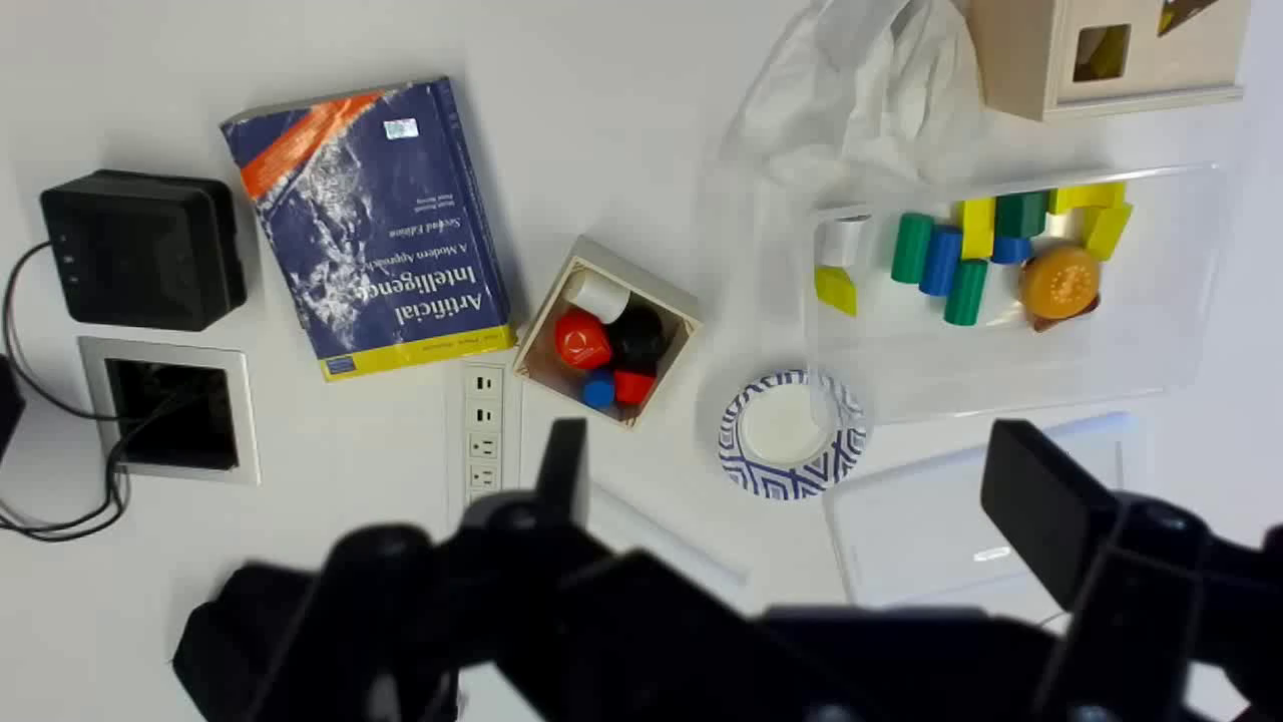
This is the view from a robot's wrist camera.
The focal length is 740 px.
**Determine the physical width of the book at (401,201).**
19.0 centimetres

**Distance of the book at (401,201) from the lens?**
63.9 centimetres

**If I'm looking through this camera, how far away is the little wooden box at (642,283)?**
69.0 centimetres

